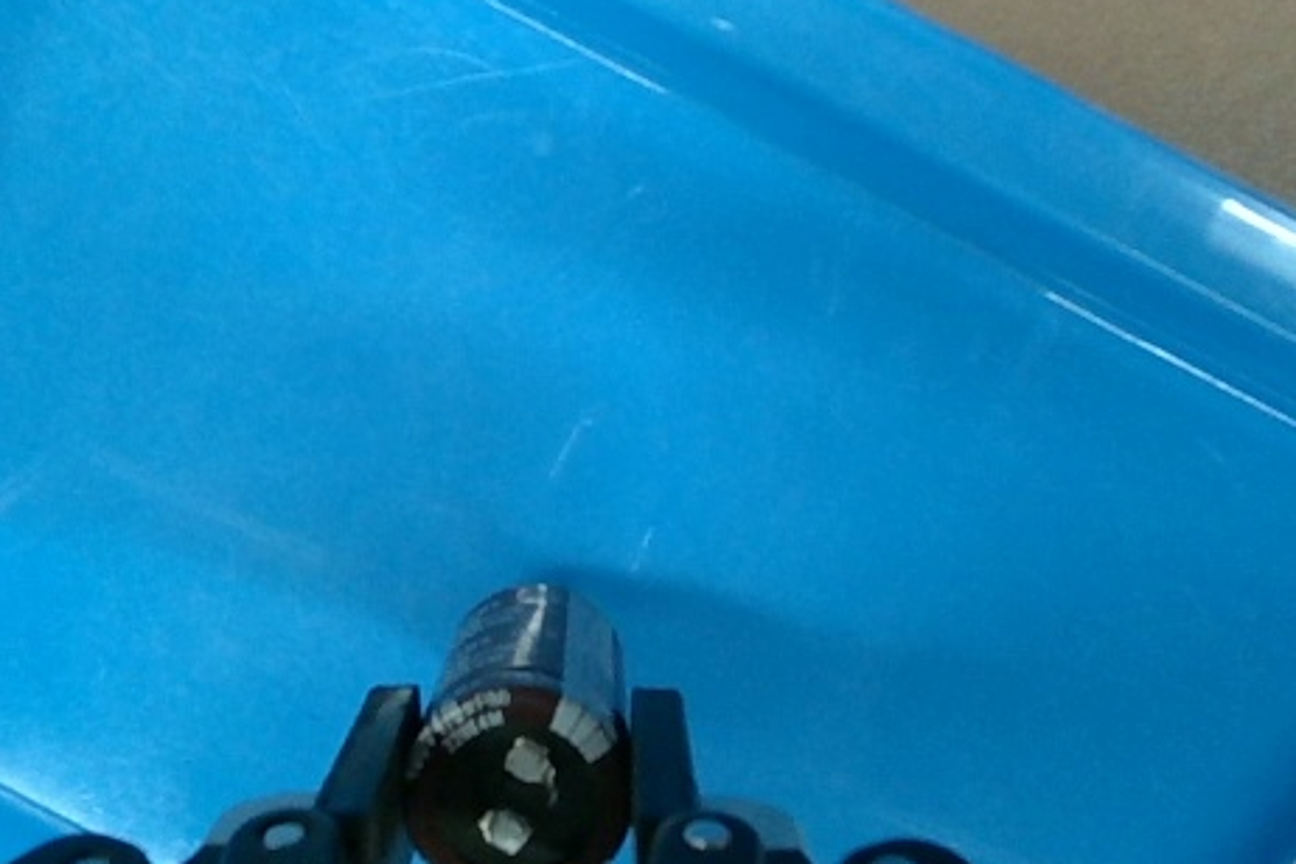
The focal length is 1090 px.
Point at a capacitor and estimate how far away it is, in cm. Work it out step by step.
Position in the image: (520, 753)
Endpoints: (416, 743), (626, 743)
Size in the image = 626 - 416 = 210 px
Real size: about 2.8 cm
Depth = focal length * real size / size in the image = 1090 * 2.8 / 210 = 14.5 cm
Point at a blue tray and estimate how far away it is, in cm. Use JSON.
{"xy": [279, 211], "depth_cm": 18.2}
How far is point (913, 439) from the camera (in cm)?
17.9
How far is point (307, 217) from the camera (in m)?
0.181
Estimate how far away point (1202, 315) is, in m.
0.149
